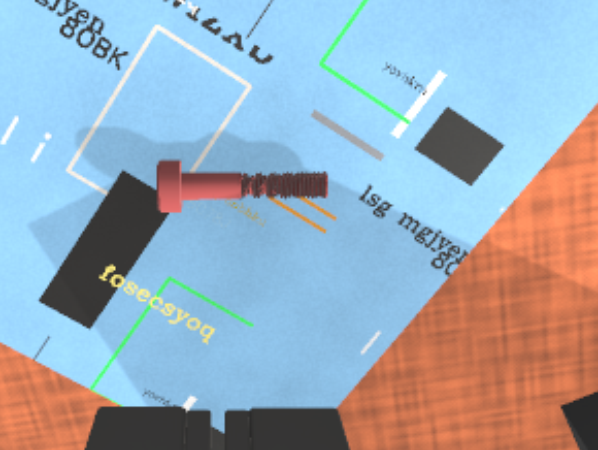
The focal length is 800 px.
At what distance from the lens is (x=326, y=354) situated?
0.646 ft

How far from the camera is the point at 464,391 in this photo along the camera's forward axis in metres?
0.22

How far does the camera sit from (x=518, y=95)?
174mm

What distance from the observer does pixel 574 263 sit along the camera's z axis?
0.20m

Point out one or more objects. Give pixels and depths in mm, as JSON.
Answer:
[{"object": "bolt", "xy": [229, 184], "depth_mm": 168}, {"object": "book", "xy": [297, 21], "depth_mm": 164}]

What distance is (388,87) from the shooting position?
0.17 m
